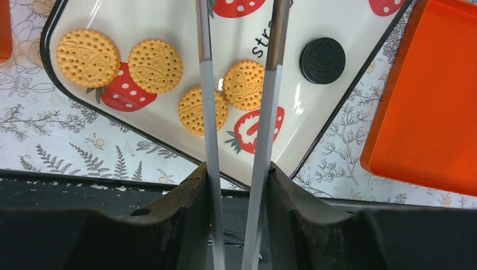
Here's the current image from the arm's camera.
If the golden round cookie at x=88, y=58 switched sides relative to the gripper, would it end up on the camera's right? yes
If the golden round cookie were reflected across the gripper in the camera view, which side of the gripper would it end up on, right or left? right
